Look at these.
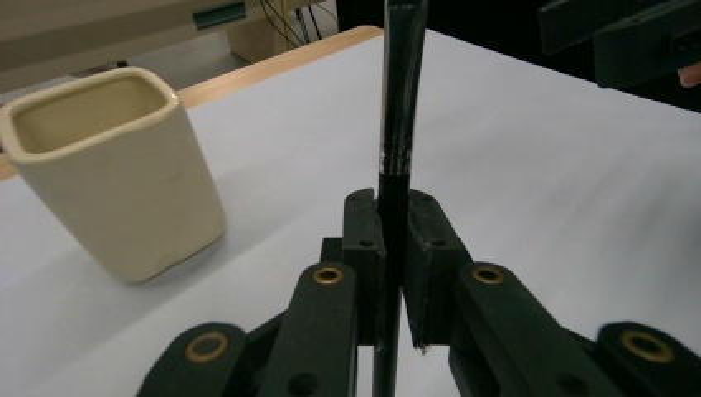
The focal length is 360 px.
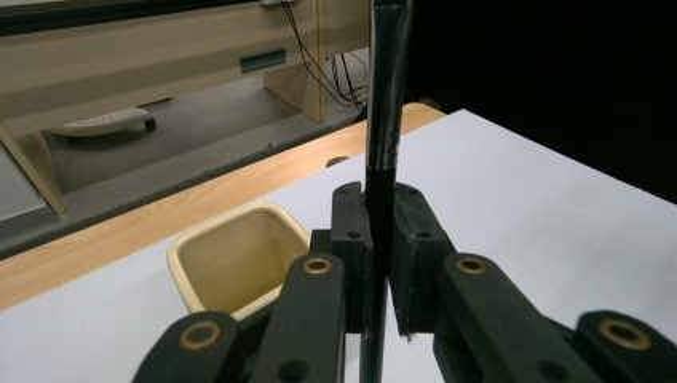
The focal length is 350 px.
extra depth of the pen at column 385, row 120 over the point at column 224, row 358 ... 3 cm.
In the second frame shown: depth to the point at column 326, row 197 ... 42 cm.
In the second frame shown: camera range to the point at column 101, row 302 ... 31 cm.
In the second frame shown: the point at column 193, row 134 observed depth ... 169 cm.
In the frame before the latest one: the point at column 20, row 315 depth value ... 22 cm.
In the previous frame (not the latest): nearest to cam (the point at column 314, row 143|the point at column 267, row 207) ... The point at column 267, row 207.
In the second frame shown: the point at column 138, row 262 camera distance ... 34 cm.
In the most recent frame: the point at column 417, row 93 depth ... 149 cm.
